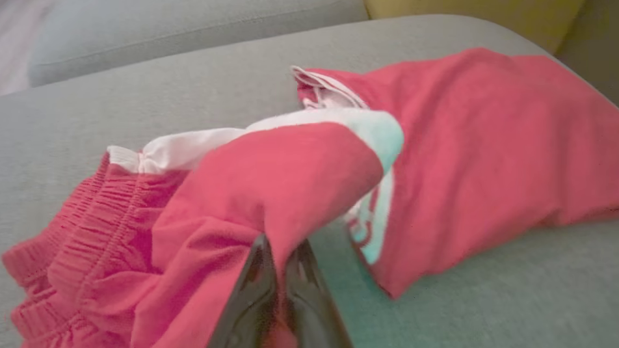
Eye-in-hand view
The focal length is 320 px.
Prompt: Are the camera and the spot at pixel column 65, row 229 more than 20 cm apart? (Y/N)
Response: N.

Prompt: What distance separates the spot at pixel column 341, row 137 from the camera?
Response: About 10.4 cm from the camera.

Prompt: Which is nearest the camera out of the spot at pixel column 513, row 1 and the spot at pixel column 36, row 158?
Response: The spot at pixel column 36, row 158 is in front.

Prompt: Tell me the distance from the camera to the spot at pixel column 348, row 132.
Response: 10.7 cm.

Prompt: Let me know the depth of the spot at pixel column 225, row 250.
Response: It's 9.7 cm away.

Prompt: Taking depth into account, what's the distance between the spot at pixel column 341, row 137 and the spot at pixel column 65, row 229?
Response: ~13.4 cm

